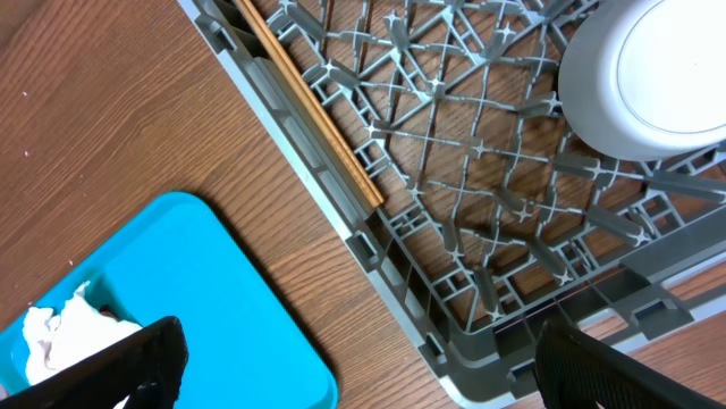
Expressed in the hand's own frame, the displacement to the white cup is 16.1cm to the right, 6.0cm up and 15.3cm forward.
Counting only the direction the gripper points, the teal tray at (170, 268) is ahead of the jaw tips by 27.7cm.
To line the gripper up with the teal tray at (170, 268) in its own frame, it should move 21.9cm to the left and 17.1cm down.
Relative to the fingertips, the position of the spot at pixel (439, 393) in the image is lower.
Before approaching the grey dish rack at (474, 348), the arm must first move 10.0cm to the right and 18.0cm down.
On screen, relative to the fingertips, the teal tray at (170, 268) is higher.
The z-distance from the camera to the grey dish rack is 32.3cm.
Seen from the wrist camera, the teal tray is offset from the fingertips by 21.9cm to the left.
